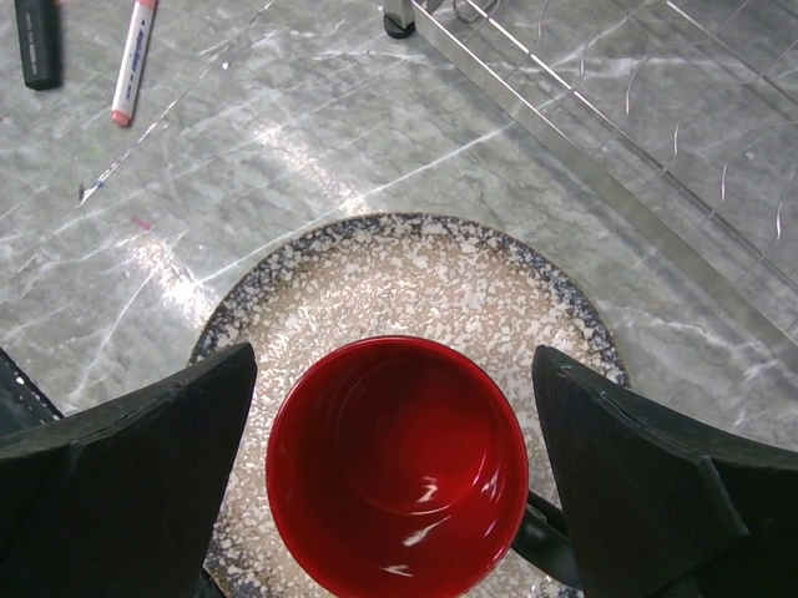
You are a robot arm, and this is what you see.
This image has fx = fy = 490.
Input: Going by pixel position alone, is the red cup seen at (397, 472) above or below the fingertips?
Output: below
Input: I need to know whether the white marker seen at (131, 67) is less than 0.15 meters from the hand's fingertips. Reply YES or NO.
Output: NO
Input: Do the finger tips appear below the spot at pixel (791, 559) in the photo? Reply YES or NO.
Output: NO
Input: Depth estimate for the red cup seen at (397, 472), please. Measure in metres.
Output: 0.285 meters
